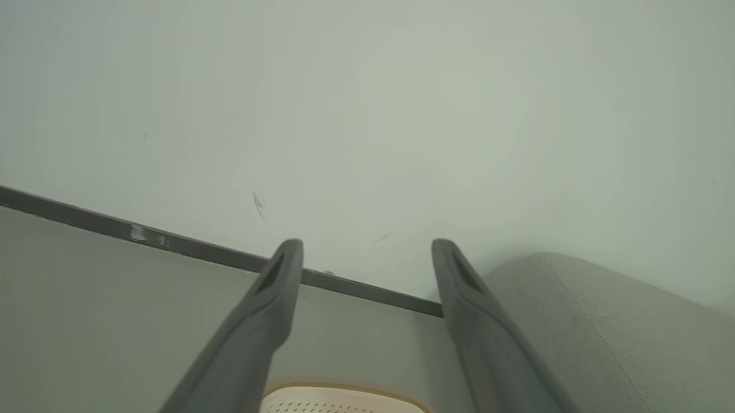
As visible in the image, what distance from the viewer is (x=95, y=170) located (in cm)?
54.6

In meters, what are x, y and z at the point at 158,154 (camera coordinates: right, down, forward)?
(-0.347, -0.086, 0.541)

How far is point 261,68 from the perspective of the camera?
18.69 inches

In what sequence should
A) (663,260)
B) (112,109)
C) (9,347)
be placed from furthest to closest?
(663,260) → (112,109) → (9,347)

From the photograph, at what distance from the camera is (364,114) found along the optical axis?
526 millimetres

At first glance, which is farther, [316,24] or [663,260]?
[663,260]

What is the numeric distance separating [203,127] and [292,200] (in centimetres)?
19.2

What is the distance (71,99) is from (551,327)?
2.750 ft

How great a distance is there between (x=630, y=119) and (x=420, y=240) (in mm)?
443

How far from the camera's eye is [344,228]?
2.182 ft

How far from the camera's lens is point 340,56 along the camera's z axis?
47.2 cm

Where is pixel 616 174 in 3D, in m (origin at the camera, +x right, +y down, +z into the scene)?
(0.490, -0.064, 0.627)

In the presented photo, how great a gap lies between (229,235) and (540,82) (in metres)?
0.624

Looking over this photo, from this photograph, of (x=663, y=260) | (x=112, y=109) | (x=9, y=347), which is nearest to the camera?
(x=9, y=347)

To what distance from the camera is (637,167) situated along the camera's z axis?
24.34 inches

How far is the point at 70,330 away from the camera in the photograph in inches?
17.84

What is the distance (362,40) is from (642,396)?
620 mm

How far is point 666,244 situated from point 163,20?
3.627ft

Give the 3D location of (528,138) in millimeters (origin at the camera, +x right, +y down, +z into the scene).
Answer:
(283, -120, 570)

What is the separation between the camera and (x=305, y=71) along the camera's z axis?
0.481m

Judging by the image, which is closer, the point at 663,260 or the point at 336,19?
the point at 336,19

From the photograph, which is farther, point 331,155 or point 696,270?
point 696,270

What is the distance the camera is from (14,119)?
1.591 feet
